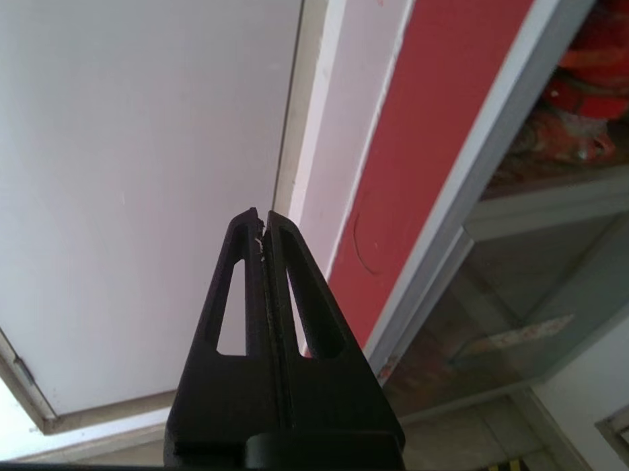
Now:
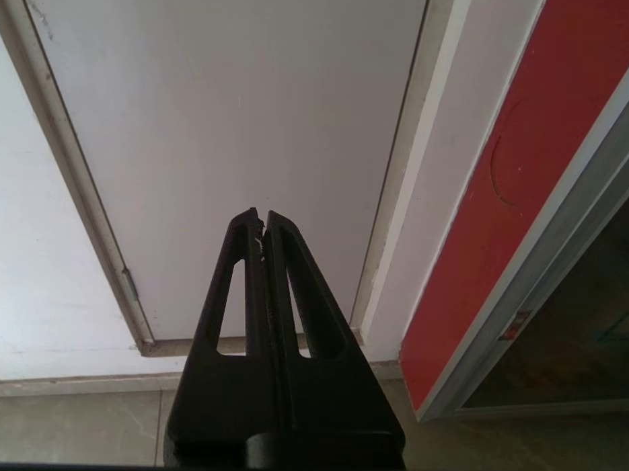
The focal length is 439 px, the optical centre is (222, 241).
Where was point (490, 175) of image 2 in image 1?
[354, 244]
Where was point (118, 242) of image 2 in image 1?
[7, 335]
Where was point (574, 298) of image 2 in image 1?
[429, 339]
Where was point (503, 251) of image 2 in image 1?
[372, 311]
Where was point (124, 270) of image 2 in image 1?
[15, 360]
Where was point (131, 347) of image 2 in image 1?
[31, 429]
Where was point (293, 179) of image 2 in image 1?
[183, 257]
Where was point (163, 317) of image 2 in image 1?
[65, 392]
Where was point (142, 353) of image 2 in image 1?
[44, 432]
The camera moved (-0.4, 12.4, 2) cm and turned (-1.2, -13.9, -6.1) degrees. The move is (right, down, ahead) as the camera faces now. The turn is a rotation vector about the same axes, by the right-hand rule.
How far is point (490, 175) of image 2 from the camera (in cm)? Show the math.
In image 1: (354, 244)
Lens distortion: small
With the camera's turn undone = (354, 244) rotated by (1.2, 13.9, 6.1) degrees = (481, 256)
Shift in y = 256 - 175 = 81 px
Pixels from centre = 256 - 241 = 15 px
Depth = (focal length * move down - pixels from centre * move ahead) / shift = (439 * 12.4 - 15 * 2) / 81 = (5443.6 - 30) / 81 = 5413.6 / 81 = 66.8 cm
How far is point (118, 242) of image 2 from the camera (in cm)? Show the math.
In image 1: (7, 335)
Lens distortion: small
With the camera's turn undone = (7, 335) rotated by (1.2, 13.9, 6.1) degrees = (120, 302)
Shift in y = 302 - 242 = 60 px
Pixels from centre = 302 - 241 = 61 px
Depth = (focal length * move down - pixels from centre * move ahead) / shift = (439 * 12.4 - 61 * 2) / 60 = (5443.6 - 122) / 60 = 5321.6 / 60 = 88.7 cm
